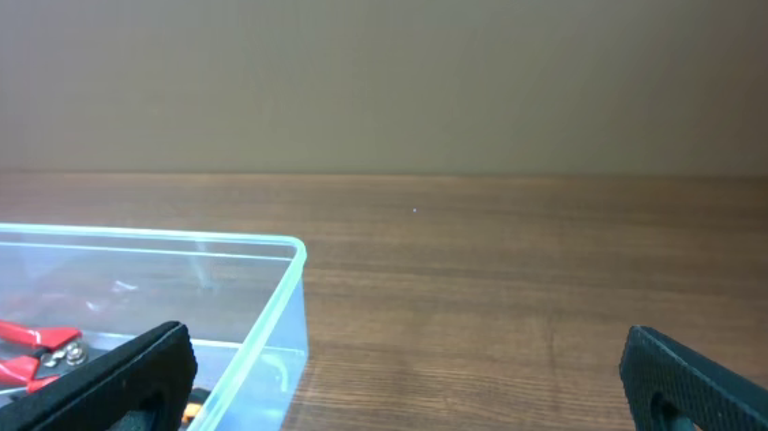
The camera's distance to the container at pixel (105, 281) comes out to thirty-five centimetres.
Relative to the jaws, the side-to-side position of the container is twenty-four centimetres to the left.
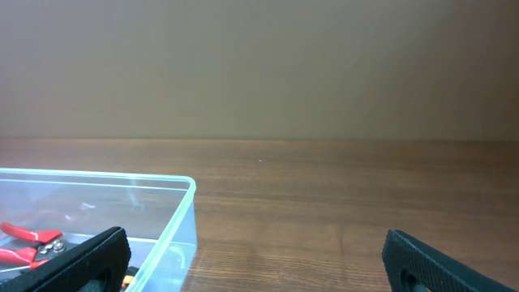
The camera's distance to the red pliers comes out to thirty-four centimetres.
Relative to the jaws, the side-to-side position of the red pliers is twenty-seven centimetres to the left.
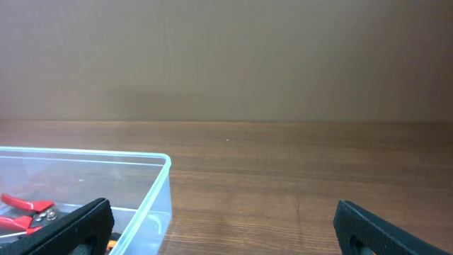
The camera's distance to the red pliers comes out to thirty-two centimetres.
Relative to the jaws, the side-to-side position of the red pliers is twenty-seven centimetres to the left.
